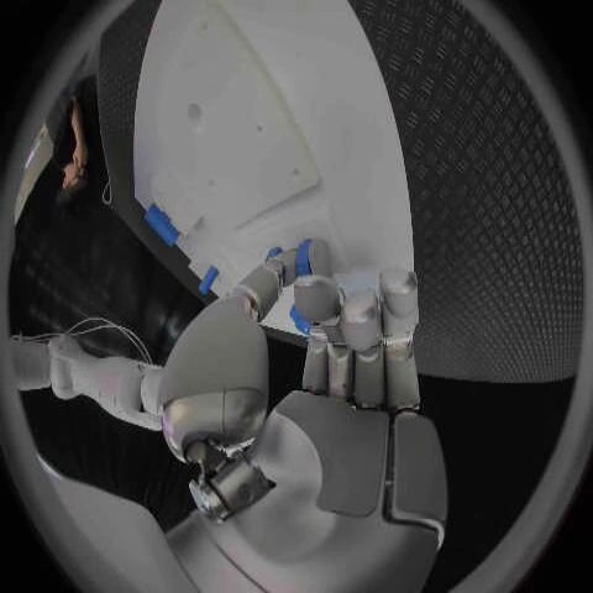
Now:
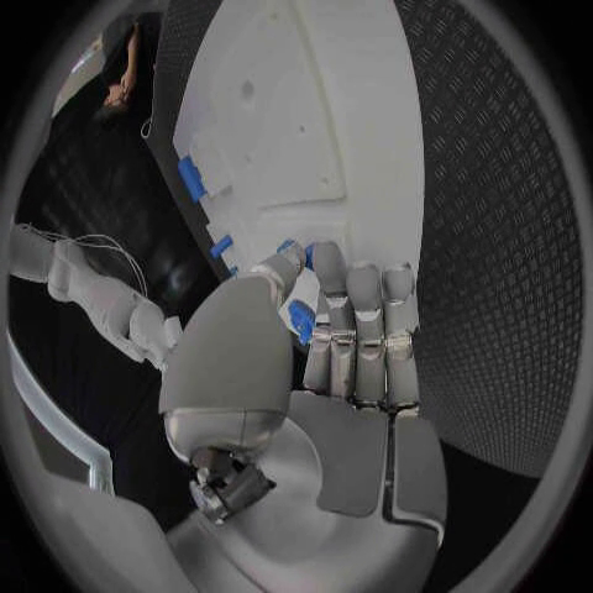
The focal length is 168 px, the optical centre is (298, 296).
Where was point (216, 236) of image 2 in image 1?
[201, 272]
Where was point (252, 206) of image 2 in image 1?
[228, 229]
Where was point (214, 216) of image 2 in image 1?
[193, 253]
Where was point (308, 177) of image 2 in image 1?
[277, 176]
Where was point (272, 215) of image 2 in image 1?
[250, 230]
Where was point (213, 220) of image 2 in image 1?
[193, 257]
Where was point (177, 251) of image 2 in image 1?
[167, 301]
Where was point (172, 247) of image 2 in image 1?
[161, 299]
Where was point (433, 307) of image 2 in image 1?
[435, 258]
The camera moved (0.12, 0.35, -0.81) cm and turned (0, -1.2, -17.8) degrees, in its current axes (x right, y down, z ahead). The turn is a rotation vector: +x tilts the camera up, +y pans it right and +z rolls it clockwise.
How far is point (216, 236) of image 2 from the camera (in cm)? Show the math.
Match in image 1: (201, 272)
Lens distortion: too large to triangulate
Estimated depth ≈ 29.8 cm
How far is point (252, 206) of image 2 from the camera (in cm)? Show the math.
Match in image 1: (228, 229)
Lens distortion: too large to triangulate
Estimated depth ≈ 18.1 cm
